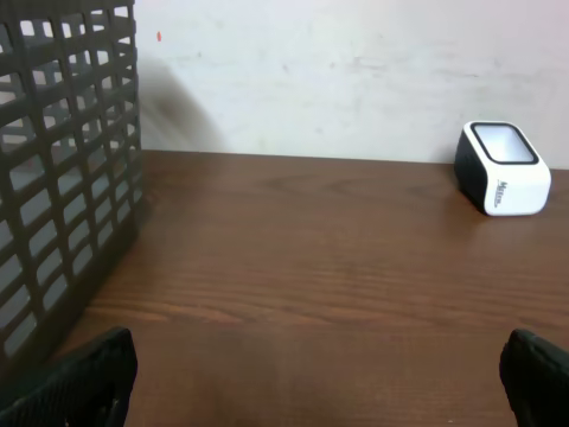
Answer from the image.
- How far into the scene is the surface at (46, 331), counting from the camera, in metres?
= 0.285
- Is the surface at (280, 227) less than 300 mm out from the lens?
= no
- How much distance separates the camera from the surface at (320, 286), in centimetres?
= 35.8
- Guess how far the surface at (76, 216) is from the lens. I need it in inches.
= 12.0
